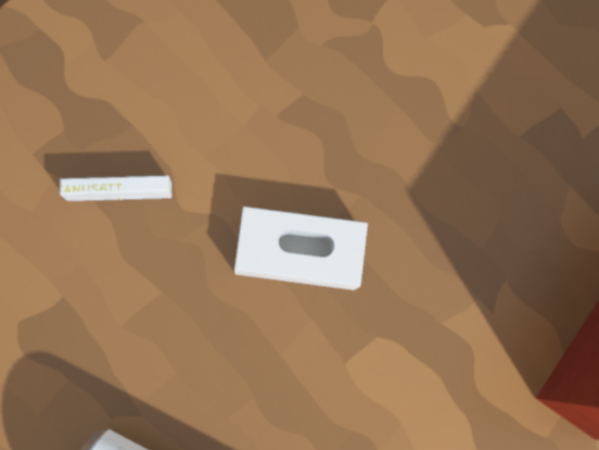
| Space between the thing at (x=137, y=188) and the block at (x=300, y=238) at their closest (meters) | 0.039 m |
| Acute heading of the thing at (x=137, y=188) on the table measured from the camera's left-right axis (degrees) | 2 degrees |
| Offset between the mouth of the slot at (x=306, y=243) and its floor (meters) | 0.016 m |
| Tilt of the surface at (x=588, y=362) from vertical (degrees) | 0 degrees |
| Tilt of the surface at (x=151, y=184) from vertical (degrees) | 89 degrees |
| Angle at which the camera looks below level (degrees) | 79 degrees |
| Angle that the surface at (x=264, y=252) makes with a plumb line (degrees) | 90 degrees |
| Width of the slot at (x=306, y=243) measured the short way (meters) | 0.012 m |
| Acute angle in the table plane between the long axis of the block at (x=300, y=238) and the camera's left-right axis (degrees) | 7 degrees |
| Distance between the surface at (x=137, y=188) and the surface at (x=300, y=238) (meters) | 0.086 m |
